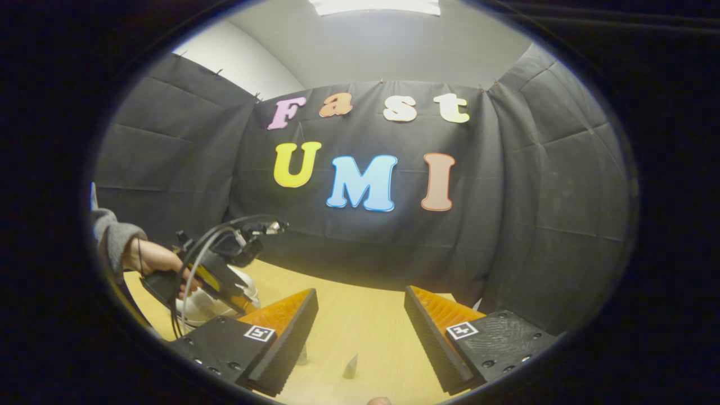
(1) Work out how far pixel (397,175) is from pixel (447,226). Give it in centimetres.
Solution: 34.3 centimetres.
(2) depth from camera for pixel (278,165)
Give it in centimetres.
Solution: 93.4 centimetres.
(3) Depth of pixel (435,197) from the viewer, in centimetres?
Solution: 73.1 centimetres.
(4) I want to know how far pixel (457,251) is from the camera. Give it in centimetres.
Solution: 68.8 centimetres.
